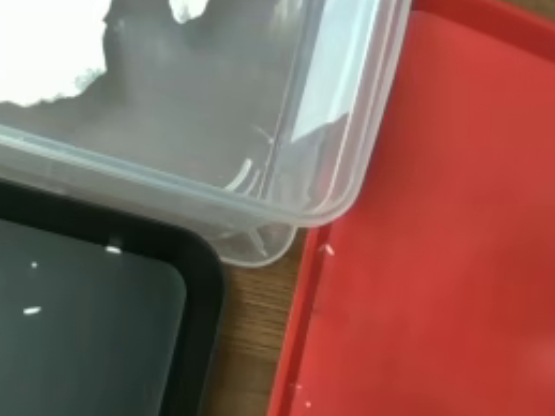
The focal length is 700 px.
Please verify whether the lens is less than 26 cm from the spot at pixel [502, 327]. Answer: no
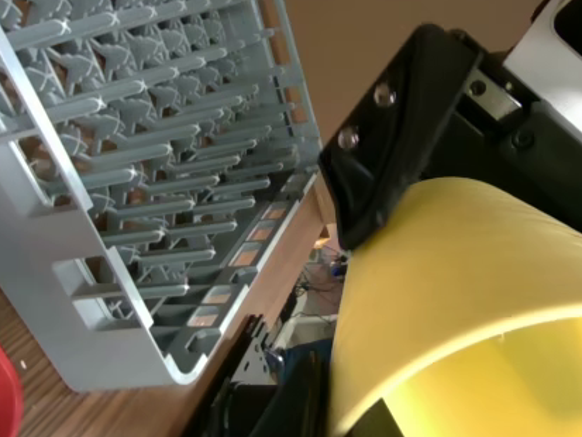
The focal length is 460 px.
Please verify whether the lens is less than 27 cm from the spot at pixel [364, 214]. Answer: yes
